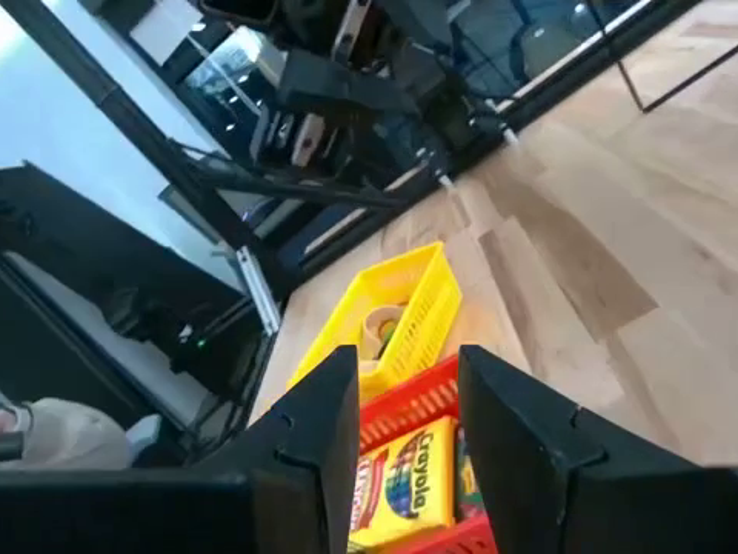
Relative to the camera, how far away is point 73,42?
66.9 centimetres

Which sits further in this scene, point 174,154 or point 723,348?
point 174,154

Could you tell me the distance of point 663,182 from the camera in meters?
0.39

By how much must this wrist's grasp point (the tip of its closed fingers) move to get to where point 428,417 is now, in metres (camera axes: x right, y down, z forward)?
(0.026, 0.068, 0.201)

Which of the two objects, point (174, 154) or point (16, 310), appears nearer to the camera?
point (174, 154)

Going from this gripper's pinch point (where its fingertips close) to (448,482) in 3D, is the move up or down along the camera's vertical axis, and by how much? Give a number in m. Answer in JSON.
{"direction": "down", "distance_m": 0.087}

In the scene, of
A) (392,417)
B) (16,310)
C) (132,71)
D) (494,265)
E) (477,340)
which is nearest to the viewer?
(392,417)

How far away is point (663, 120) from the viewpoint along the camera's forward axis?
0.46 metres

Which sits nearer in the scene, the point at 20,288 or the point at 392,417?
the point at 392,417

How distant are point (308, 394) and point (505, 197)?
0.53 metres

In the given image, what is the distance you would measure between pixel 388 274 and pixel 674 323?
10.22 inches

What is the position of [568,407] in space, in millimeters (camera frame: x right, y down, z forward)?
(30, 20, 75)

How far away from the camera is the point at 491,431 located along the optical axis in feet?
0.28

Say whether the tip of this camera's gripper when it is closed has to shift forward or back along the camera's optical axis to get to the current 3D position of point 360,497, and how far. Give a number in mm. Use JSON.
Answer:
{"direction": "forward", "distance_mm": 174}

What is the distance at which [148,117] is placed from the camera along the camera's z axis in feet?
2.36

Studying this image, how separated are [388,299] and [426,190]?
11.97 inches

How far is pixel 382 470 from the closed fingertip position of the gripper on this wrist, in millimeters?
205

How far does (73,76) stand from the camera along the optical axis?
677 mm

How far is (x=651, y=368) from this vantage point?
0.27 metres

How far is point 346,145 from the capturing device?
0.972 feet

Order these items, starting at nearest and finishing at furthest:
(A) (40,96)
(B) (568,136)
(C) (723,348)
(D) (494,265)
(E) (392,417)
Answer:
1. (C) (723,348)
2. (E) (392,417)
3. (D) (494,265)
4. (B) (568,136)
5. (A) (40,96)

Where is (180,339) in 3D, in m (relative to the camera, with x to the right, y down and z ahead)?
(-0.344, 0.114, 0.914)

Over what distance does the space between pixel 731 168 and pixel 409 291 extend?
272mm

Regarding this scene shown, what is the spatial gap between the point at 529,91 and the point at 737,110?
0.36 m

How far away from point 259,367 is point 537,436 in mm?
636

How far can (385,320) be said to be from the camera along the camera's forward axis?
1.593 feet

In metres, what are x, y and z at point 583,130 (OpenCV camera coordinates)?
(0.243, -0.166, 0.563)
